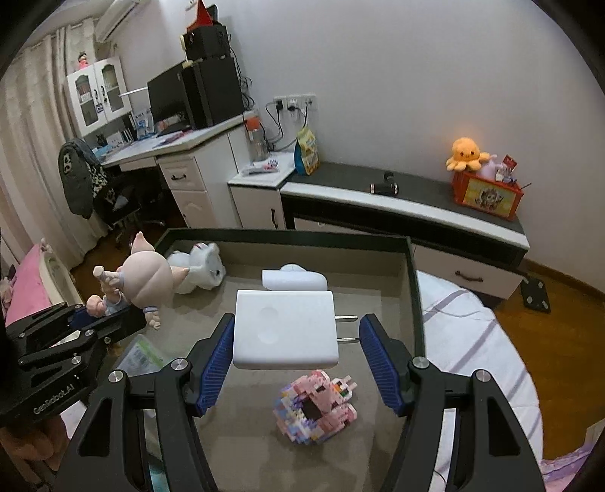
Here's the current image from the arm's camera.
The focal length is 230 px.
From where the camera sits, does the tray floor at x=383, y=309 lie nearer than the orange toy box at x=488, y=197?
yes
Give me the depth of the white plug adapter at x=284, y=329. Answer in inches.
4.1 inches
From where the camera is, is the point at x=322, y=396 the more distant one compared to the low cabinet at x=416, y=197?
no
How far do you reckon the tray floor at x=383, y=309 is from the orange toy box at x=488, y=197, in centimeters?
94.1 centimeters
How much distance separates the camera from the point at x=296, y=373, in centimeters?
17.8 centimeters
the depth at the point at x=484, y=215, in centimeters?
75.3 centimeters
